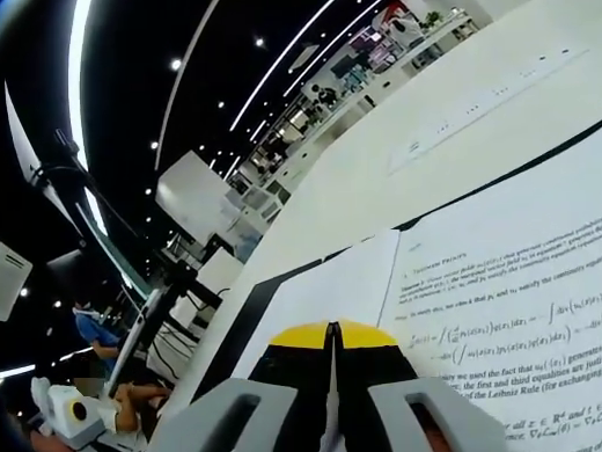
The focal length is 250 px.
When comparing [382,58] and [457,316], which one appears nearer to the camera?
[457,316]

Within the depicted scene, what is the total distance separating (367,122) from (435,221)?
0.62 meters

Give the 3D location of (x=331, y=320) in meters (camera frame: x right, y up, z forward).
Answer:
(0.020, -0.066, 0.162)

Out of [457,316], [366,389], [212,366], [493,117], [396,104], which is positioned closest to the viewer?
[366,389]

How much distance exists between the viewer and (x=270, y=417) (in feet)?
0.15

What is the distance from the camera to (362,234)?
227mm

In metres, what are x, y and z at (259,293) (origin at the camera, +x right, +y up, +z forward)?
(-0.062, -0.100, 0.351)

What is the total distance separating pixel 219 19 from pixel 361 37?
2.77m

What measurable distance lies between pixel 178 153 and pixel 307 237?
5.16 metres

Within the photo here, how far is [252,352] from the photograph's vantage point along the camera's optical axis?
232mm

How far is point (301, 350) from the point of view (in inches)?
3.25

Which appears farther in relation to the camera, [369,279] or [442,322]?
[369,279]

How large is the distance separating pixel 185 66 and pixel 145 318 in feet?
10.48

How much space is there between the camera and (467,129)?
0.611 feet

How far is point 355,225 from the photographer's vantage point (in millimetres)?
254

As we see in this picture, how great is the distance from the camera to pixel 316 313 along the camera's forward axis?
7.35 inches

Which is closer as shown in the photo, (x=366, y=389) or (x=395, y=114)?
(x=366, y=389)

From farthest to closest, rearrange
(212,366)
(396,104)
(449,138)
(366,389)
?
1. (396,104)
2. (212,366)
3. (449,138)
4. (366,389)

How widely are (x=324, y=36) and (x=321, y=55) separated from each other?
586 mm

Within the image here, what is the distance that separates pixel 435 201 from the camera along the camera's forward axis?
0.538ft

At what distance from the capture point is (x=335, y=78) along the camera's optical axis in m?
4.77

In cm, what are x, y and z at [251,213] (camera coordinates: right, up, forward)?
(-71.2, 17.1, 348.9)

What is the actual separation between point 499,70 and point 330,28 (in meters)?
6.58
